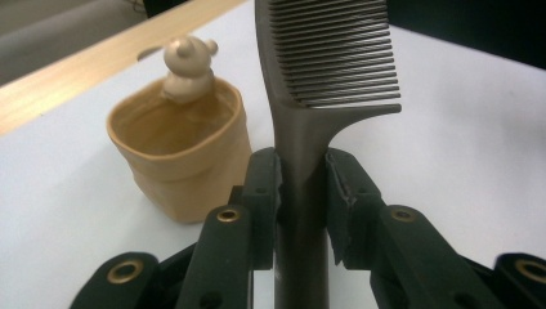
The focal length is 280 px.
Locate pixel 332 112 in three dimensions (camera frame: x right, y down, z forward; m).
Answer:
(0.018, -0.013, 0.085)

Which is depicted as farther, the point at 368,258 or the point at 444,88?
the point at 444,88

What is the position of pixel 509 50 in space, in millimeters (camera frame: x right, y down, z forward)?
(348, -153, 409)

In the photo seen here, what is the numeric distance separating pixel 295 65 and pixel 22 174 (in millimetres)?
236

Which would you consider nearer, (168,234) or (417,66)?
(168,234)

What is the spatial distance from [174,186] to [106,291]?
0.352ft

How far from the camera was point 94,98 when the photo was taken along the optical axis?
0.882 ft

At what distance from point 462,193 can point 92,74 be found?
0.407m

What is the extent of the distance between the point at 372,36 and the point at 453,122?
25.5 cm

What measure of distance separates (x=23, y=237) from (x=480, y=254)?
316 mm

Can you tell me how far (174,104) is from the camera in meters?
0.184

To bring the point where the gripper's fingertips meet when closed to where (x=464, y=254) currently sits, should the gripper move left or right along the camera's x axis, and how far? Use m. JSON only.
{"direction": "right", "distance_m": 0.129}

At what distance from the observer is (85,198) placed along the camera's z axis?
0.665ft

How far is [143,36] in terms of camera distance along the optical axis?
0.390 m

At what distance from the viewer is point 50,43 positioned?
55.60 inches

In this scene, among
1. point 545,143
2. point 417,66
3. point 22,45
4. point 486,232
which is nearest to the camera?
point 486,232

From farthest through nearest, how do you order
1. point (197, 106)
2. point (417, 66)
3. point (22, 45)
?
1. point (22, 45)
2. point (417, 66)
3. point (197, 106)

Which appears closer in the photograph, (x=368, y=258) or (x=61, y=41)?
(x=368, y=258)

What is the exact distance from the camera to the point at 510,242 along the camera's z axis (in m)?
0.211

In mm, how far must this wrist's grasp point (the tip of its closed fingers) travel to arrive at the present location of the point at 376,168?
155

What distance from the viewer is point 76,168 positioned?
0.218 meters

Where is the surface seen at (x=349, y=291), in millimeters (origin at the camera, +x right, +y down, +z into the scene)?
(49, 88, 179)

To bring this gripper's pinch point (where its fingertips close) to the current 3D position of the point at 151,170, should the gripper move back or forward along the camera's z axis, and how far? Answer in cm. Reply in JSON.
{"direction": "forward", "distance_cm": 3.0}

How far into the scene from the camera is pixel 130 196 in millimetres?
207

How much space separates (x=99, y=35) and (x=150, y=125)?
170.3cm

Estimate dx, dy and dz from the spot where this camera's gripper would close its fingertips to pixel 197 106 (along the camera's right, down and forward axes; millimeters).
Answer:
(-61, -40, 77)

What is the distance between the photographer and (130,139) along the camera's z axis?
0.546 ft
